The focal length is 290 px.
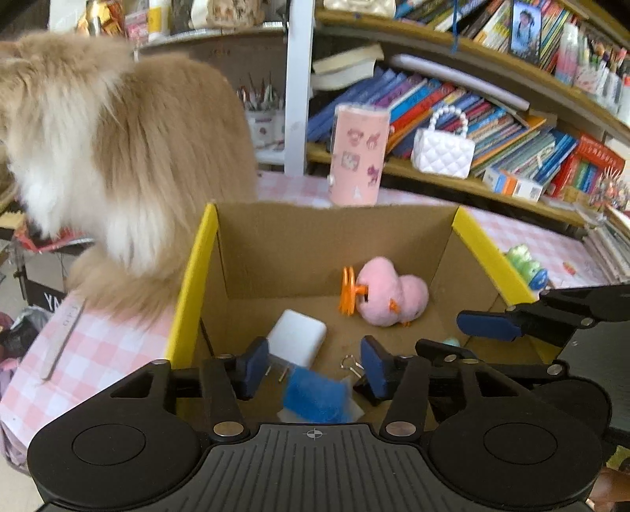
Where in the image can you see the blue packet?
(315, 398)

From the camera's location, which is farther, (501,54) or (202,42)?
(202,42)

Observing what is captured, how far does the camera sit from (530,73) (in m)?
0.363

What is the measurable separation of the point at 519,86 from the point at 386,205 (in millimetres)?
587

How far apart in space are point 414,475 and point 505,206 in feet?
2.231

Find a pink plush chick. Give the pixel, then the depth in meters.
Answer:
(392, 294), 0.270 meters

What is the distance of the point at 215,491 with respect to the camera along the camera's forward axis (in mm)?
40

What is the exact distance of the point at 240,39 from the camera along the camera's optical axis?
2.032ft

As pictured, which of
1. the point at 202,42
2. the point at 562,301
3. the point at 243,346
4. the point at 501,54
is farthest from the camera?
the point at 202,42

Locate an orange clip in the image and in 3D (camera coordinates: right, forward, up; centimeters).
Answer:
[349,292], at (3.1, 27.8, -1.9)

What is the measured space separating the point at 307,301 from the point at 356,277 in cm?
6.0

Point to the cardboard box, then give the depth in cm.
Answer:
(398, 232), 27.7 cm

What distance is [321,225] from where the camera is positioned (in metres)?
0.263

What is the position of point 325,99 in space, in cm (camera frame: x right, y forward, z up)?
(1.9, 54.0, 36.3)

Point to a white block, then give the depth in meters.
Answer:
[297, 337], 0.253 meters

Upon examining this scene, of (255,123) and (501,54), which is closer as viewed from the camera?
(501,54)

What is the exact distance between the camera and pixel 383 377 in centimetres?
10.2

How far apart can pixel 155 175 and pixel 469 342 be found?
0.329 metres

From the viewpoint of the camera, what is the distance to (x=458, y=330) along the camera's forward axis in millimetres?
273

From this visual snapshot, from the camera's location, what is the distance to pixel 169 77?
22.0cm

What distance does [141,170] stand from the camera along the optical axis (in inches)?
8.84

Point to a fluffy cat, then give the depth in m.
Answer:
(118, 158), 0.211 m

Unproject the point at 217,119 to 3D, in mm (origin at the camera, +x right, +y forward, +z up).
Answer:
(-104, 268, 160)
